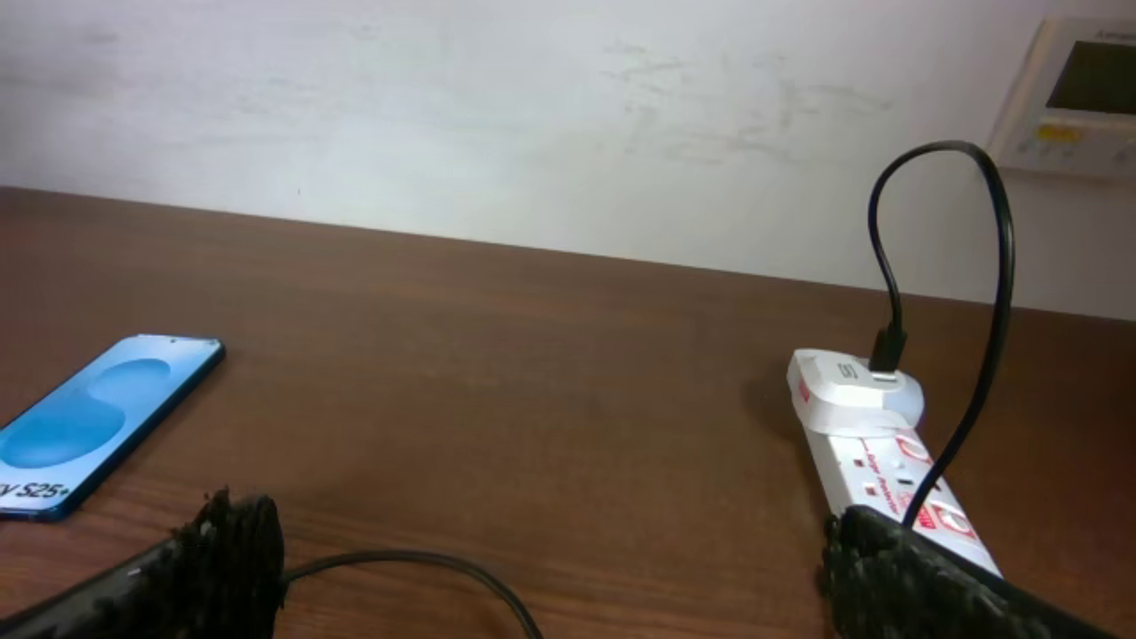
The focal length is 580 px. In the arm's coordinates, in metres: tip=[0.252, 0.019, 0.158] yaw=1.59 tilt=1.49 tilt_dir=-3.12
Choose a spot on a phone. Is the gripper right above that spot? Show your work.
Phone: pixel (73, 435)
Where the gripper would land: below the image
Error right in the image ~ -0.270 m
Error up in the image ~ 0.181 m
Image right, in the arm's axes = (cos(yaw), sin(yaw)) = (cos(1.59), sin(1.59)) = (-0.019, 1.000)
Image up, in the arm's axes = (-sin(yaw), cos(yaw)) = (-1.000, -0.019)
Move = error right * image right + error up * image up = -0.270 * (-0.019, 1.000) + 0.181 * (-1.000, -0.019) = (-0.176, -0.273) m
New position = tip + move = (0.252, 0.019) + (-0.176, -0.273) = (0.076, -0.254) m
Distance to move = sqrt((-0.176)**2 + (-0.273)**2) = 0.325 m
Lined up (within 0.02 m)? 0.325 >= 0.02, so no
